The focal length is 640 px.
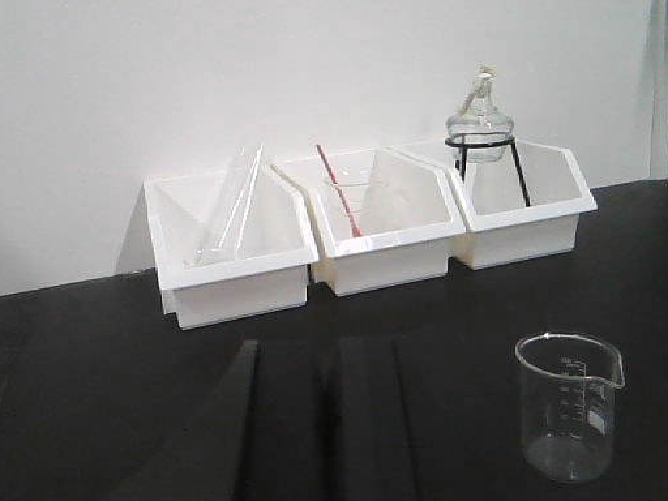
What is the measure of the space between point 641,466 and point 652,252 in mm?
382

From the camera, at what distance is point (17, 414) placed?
19.94 inches

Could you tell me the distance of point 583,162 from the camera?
3.165 ft

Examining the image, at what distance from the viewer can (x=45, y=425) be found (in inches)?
19.16

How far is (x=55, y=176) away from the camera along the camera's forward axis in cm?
74.2

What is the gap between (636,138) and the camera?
97.9cm

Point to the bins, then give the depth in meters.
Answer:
[235, 262], 0.601 meters

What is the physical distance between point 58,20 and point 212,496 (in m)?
0.742

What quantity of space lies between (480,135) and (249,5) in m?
0.312

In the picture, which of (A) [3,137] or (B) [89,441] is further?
(A) [3,137]

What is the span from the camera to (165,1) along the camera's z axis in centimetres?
72.4

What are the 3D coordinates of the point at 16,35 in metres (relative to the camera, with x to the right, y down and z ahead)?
(-0.345, -0.234, 0.689)

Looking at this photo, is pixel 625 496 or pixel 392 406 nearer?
pixel 392 406

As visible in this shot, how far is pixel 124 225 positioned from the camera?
78.2 centimetres

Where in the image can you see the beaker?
[569, 406]

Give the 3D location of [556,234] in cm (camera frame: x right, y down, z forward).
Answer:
(24.7, -1.9, 72.1)

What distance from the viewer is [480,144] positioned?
0.730m

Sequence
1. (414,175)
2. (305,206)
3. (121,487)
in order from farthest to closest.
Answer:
(414,175) > (305,206) > (121,487)

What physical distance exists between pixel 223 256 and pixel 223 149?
0.138 meters
